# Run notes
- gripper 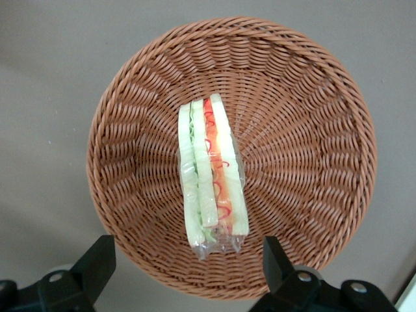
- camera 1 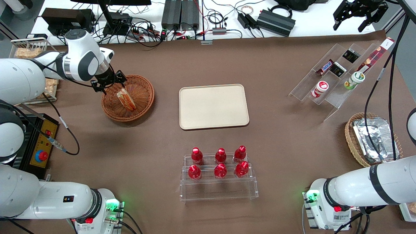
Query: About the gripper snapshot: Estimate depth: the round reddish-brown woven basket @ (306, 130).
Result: Approx. 28.5 centimeters
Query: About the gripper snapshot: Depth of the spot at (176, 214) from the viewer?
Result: Approx. 30.8 centimeters
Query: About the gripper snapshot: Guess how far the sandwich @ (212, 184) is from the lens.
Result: Approx. 20.3 centimeters
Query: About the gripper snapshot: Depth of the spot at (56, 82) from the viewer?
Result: Approx. 29.9 centimeters
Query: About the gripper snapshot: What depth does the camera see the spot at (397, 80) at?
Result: Approx. 28.8 centimeters
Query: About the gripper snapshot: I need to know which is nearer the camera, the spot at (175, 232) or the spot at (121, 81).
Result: The spot at (121, 81)
